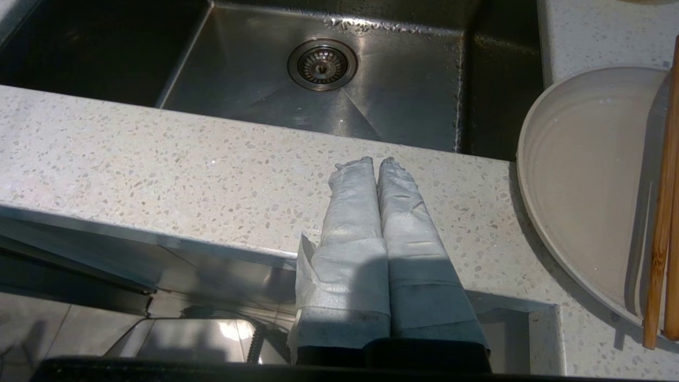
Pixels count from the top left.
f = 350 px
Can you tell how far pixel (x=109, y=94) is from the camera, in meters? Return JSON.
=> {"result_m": 0.459}
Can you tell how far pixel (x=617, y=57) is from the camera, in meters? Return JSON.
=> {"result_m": 0.306}
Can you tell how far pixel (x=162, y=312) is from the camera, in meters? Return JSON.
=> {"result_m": 1.021}
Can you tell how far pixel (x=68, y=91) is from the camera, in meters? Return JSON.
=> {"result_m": 0.401}
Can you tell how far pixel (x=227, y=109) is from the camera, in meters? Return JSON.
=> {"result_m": 0.567}
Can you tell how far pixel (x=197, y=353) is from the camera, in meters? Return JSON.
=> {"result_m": 0.778}
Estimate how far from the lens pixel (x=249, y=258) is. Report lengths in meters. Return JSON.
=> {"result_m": 0.248}
